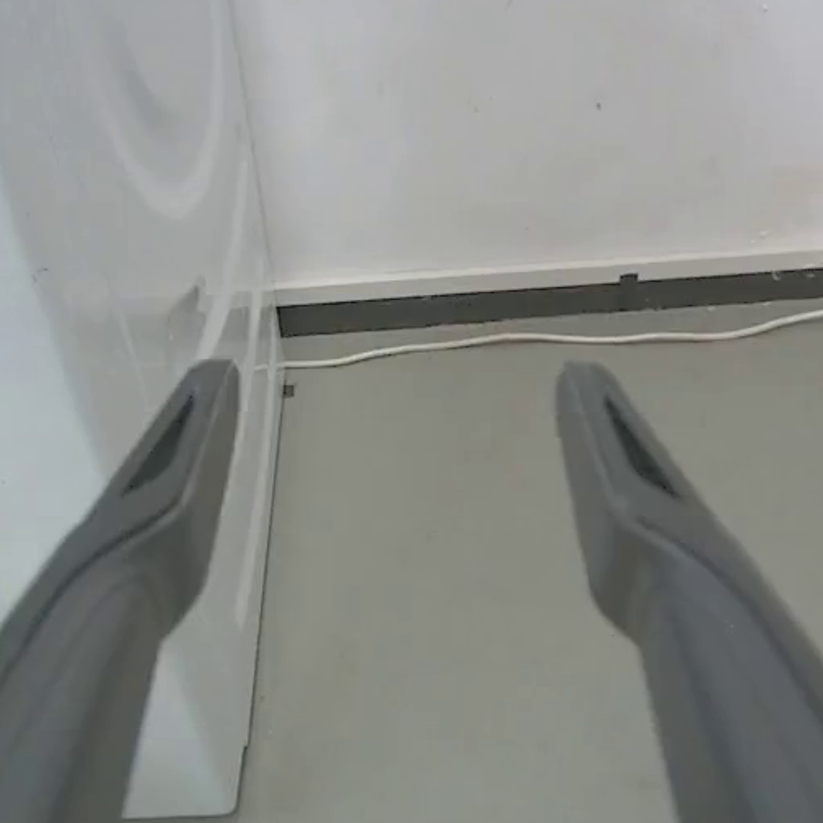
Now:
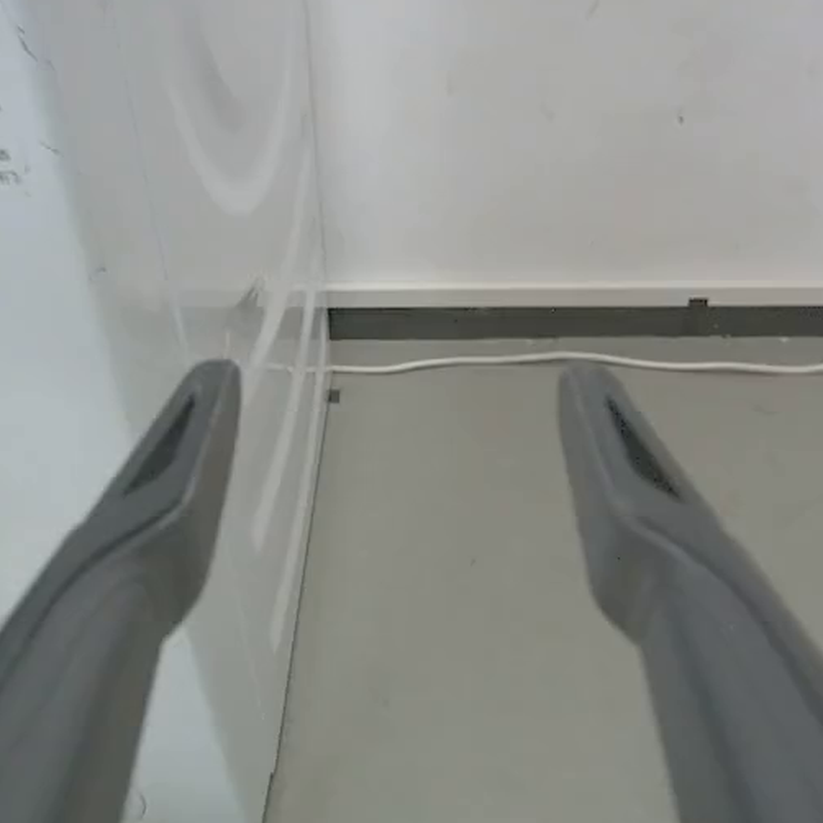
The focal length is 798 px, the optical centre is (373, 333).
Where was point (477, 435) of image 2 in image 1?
[427, 417]
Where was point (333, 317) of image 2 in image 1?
[283, 315]
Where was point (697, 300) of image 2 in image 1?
[628, 276]
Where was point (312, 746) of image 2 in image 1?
[283, 719]
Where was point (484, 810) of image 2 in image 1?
[448, 763]
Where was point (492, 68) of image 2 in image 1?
[416, 66]
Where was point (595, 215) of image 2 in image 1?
[525, 201]
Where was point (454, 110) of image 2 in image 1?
[384, 109]
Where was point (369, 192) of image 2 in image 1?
[308, 192]
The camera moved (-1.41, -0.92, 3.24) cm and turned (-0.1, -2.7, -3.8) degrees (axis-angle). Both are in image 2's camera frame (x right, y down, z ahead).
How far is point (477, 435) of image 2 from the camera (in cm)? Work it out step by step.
In image 1: (427, 417)
Lens distortion: small
Without the rotation = (427, 417) rotated by (0.1, 2.7, 3.8) degrees = (459, 421)
Shift in x = 459 - 477 = -18 px
Pixels from centre = 459 - 373 = 86 px
Depth = (focal length * move right - pixels from centre * move ahead) / shift = (798 * (-1.41) - 86 * 3.24) / (-18) = (-1125.18 - 278.64) / (-18) = -1403.82 / (-18) = 78.0 cm
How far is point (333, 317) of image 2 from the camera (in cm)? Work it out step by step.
In image 1: (283, 315)
Lens distortion: small
Without the rotation = (283, 315) rotated by (0.1, 2.7, 3.8) degrees = (322, 309)
Shift in x = 322 - 333 = -11 px
Pixels from centre = 322 - 373 = -51 px
Depth = (focal length * move right - pixels from centre * move ahead) / shift = (798 * (-1.41) - (-51) * 3.24) / (-11) = (-1125.18 - (-165.24)) / (-11) = -959.94 / (-11) = 87.3 cm
